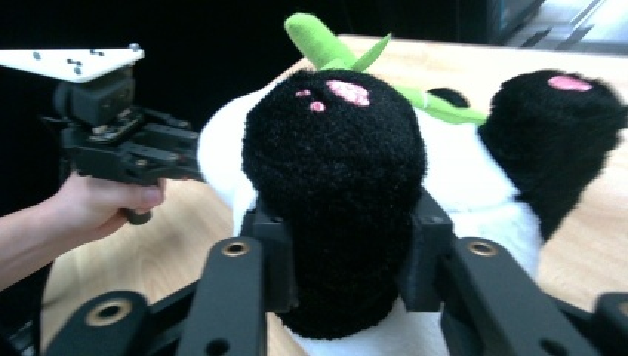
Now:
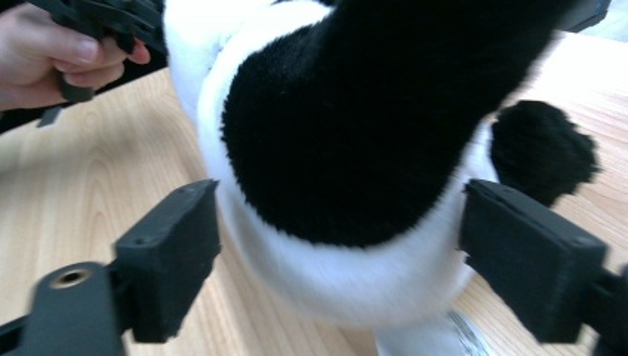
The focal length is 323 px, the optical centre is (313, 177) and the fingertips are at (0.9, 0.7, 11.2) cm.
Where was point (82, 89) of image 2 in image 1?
[145, 214]
